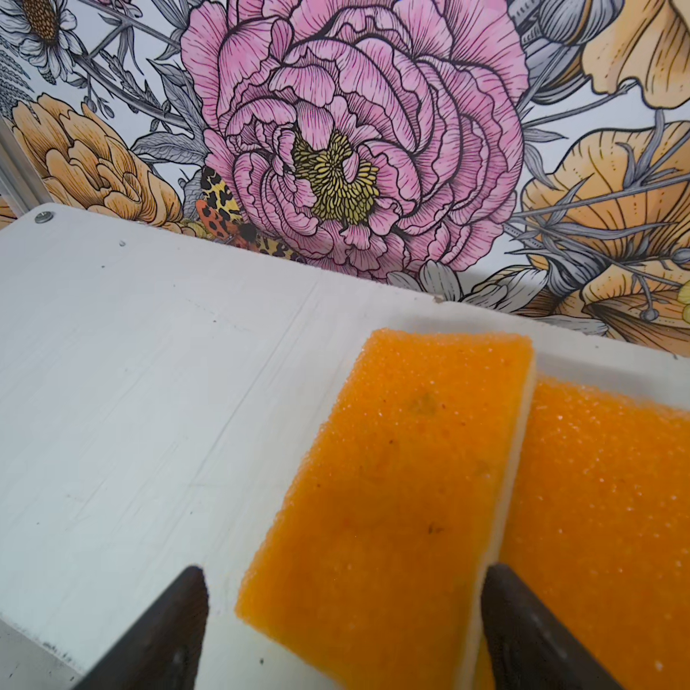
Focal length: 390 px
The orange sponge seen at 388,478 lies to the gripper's right.
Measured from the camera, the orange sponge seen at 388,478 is twelve centimetres away.
